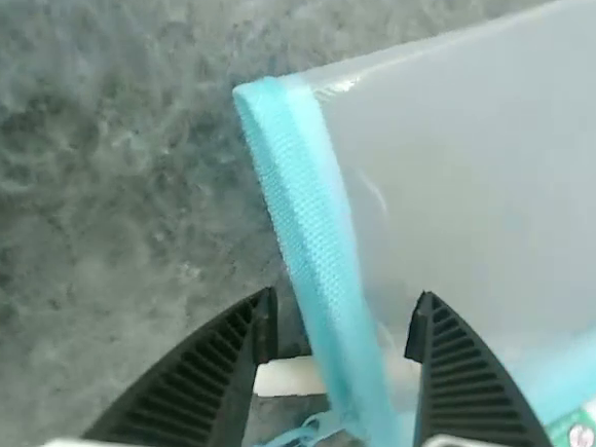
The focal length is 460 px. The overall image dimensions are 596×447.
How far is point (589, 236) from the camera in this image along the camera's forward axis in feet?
0.577

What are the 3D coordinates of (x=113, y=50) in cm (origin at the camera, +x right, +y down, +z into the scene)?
(-5.2, -4.9, 13.5)

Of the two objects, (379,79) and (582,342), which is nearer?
(379,79)

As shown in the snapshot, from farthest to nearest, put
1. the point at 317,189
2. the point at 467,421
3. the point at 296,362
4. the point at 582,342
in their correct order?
the point at 582,342, the point at 296,362, the point at 317,189, the point at 467,421

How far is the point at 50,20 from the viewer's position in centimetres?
13.1

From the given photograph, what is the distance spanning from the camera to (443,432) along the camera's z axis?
0.260ft

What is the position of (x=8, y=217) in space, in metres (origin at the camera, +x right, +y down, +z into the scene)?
(-0.080, -0.002, 0.133)

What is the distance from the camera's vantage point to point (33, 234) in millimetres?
134

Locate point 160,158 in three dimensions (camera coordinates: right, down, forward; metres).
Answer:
(-0.040, -0.019, 0.139)

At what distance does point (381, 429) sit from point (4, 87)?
14.1 centimetres

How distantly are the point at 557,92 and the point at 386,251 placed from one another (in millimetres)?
87

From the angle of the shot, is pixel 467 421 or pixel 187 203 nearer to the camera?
pixel 467 421

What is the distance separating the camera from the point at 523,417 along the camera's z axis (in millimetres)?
83

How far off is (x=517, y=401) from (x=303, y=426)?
0.088 m

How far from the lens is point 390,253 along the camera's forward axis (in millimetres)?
158

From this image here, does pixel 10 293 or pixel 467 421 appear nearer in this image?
pixel 467 421

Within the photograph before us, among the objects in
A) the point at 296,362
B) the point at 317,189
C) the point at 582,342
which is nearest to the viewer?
the point at 317,189

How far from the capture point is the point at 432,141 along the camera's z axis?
0.516ft

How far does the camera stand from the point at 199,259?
144 millimetres

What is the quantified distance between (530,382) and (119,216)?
0.154m

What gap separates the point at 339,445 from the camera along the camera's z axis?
161mm

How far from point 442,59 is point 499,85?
0.024 m

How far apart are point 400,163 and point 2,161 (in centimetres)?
11.8
